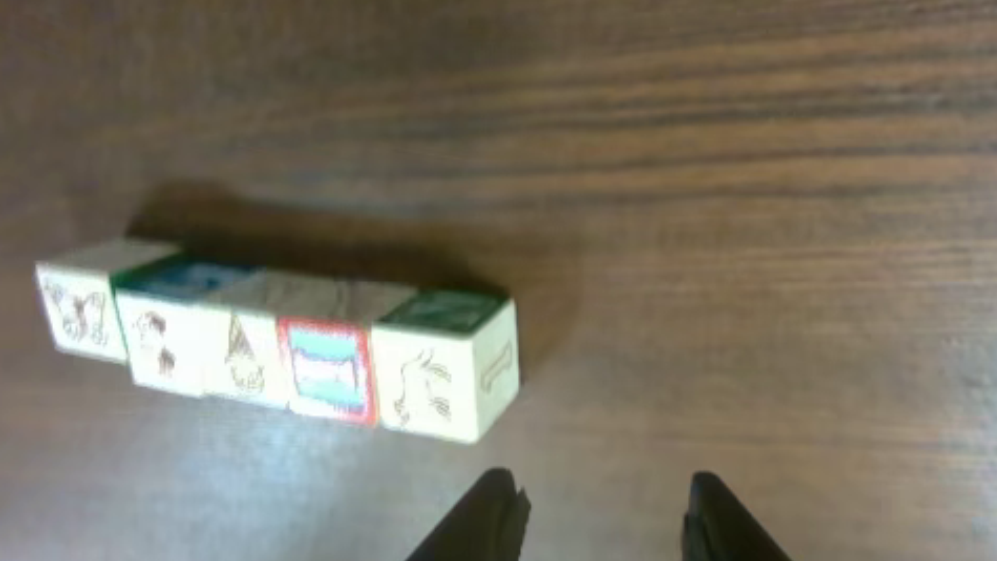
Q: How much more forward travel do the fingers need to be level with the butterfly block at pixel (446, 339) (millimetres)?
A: about 76 mm
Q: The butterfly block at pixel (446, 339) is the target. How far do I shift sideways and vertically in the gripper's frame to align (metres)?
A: left 0.039 m / down 0.020 m
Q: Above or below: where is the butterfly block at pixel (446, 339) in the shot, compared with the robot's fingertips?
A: above
